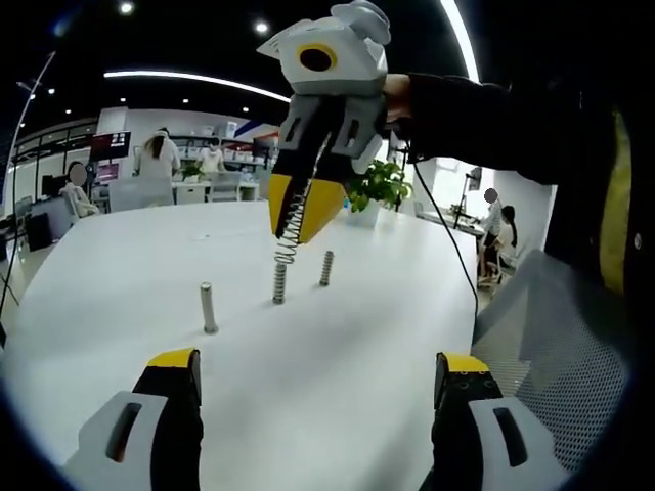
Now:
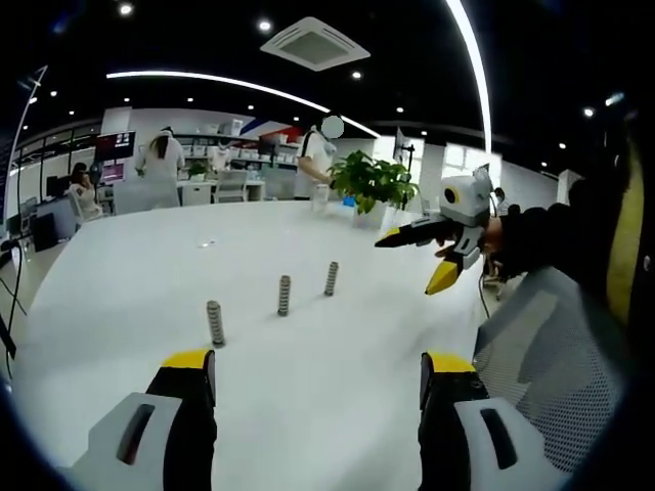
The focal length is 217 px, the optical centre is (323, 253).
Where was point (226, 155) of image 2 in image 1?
[217, 157]
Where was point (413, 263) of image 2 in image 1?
[408, 258]
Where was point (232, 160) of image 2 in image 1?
[226, 162]
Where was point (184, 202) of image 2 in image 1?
[178, 201]
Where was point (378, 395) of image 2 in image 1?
[378, 381]
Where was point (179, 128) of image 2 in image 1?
[174, 129]
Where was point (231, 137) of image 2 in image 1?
[226, 139]
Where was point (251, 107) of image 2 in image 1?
[246, 110]
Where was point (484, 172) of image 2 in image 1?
moved
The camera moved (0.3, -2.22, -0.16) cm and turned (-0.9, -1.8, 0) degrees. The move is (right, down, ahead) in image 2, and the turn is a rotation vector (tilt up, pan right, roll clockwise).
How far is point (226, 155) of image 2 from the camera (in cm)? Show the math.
Same point in image 1: (217, 157)
Lens distortion: too large to triangulate
Depth by eye ≈ 373.4 cm
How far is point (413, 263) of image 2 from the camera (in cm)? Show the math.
Same point in image 1: (408, 258)
Lens distortion: too large to triangulate
Depth by eye ≈ 57.2 cm
